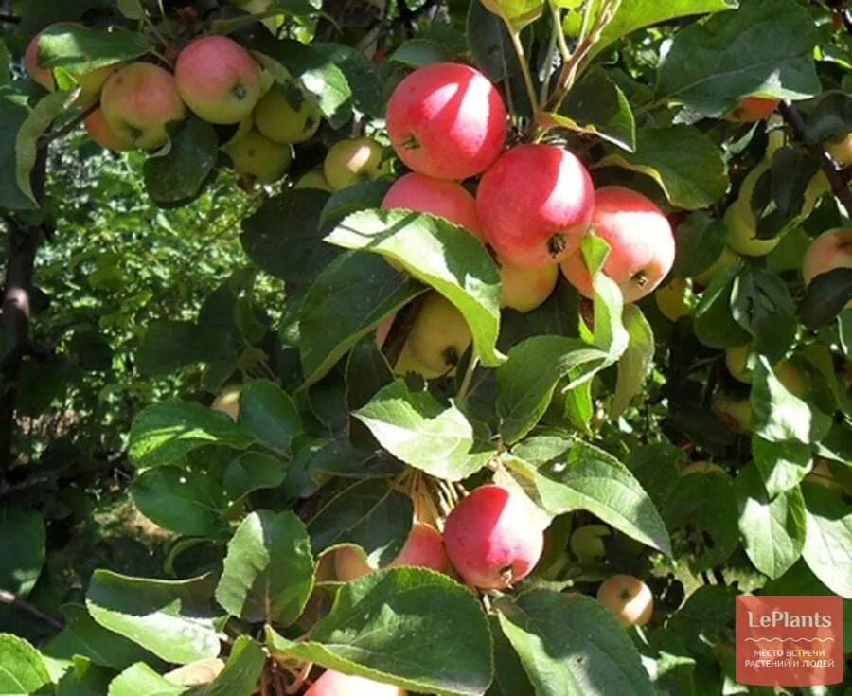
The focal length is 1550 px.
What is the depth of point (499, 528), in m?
0.63
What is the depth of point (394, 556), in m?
0.64
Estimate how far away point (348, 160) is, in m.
0.90
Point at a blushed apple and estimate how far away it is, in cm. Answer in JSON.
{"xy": [535, 205], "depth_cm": 61.6}
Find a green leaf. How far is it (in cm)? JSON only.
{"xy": [435, 265], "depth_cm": 59.6}
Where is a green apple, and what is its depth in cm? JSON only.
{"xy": [438, 334], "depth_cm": 67.5}
